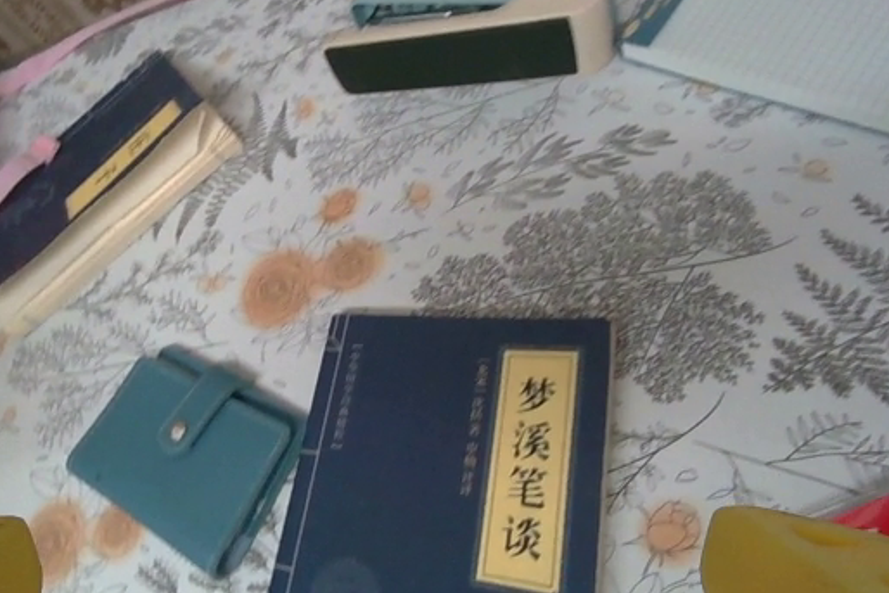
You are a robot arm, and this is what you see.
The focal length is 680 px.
To push the teal wallet at pixel x=192, y=452 off the farther of the photo's left and right edges, which side of it do I poke, left or right?
=> left
If the notebook at pixel x=789, y=12 and the teal wallet at pixel x=192, y=452 traded places, would the notebook at pixel x=789, y=12 then be on the right or left of the teal wallet at pixel x=192, y=452 in the photo?
=> left
Treating the image as a 2D array with row 0 at the bottom, is the notebook at pixel x=789, y=12 in a lower-numbered row than the teal wallet at pixel x=192, y=452?
=> no
